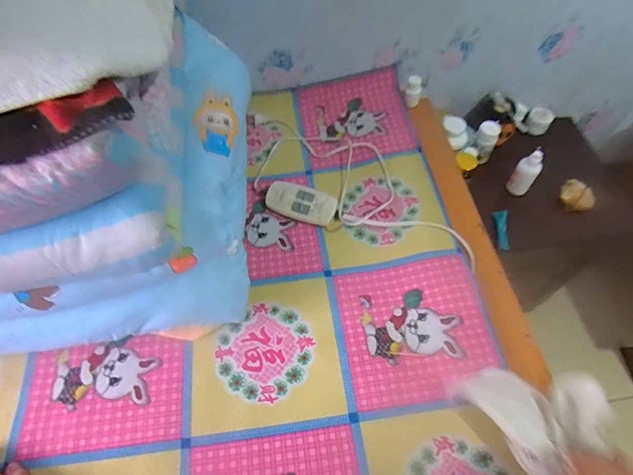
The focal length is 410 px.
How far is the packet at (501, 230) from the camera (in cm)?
81.5
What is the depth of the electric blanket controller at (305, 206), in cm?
69.2
